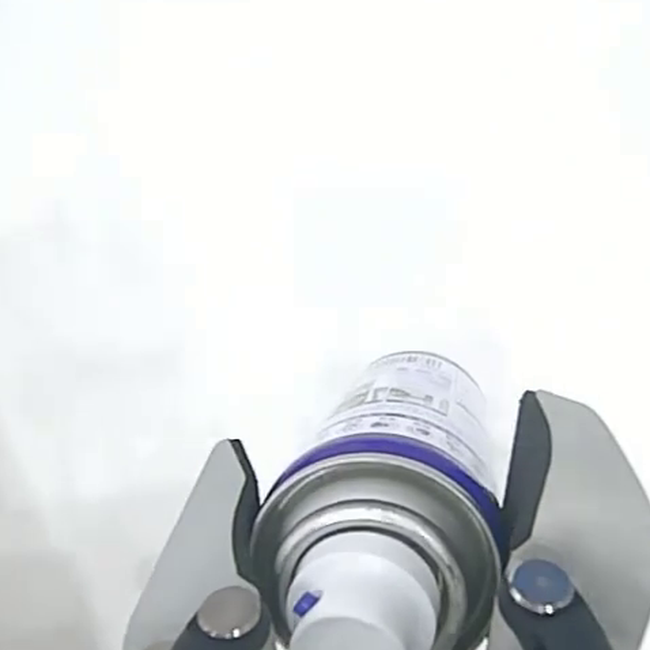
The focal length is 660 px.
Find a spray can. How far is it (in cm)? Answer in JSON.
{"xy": [378, 533], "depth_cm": 9.5}
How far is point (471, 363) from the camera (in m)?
0.243
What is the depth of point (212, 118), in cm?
24.6
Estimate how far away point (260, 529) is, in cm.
10.3
